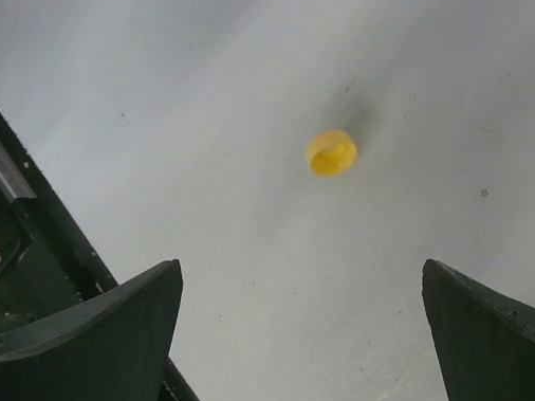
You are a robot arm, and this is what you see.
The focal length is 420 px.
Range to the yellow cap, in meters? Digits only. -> 0.247
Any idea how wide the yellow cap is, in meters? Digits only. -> 0.031
